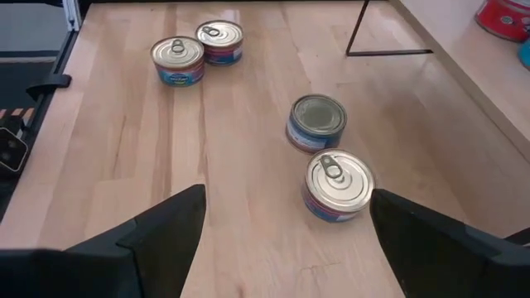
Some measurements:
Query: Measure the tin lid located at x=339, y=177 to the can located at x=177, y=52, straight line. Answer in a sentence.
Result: The real-world distance between the tin lid located at x=339, y=177 and the can located at x=177, y=52 is approximately 32.7 centimetres.
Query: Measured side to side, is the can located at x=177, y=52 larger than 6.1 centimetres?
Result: Yes
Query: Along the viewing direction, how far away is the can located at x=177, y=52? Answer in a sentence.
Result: The can located at x=177, y=52 sits 43.9 centimetres from the camera.
